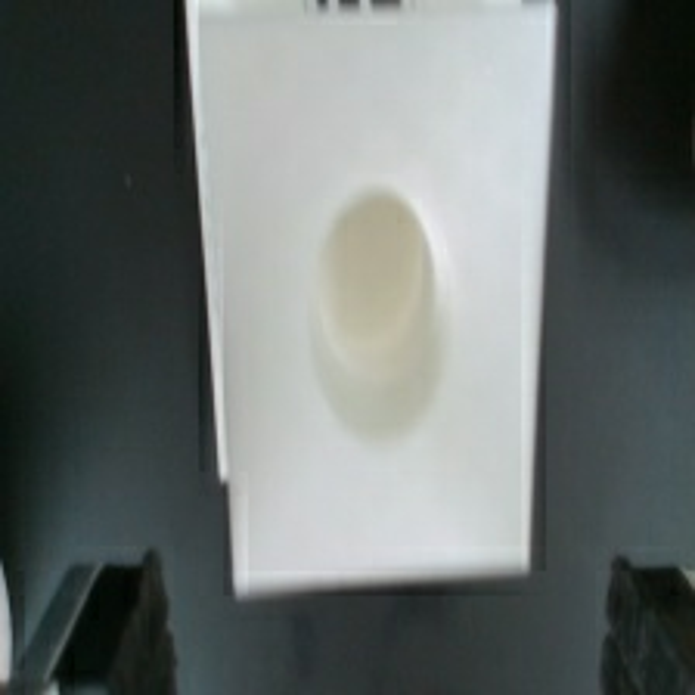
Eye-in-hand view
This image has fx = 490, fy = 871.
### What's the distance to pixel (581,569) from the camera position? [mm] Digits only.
170

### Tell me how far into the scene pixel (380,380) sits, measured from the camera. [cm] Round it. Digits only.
12

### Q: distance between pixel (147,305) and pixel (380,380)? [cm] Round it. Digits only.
7

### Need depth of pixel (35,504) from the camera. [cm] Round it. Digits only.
16

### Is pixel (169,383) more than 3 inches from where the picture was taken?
Yes

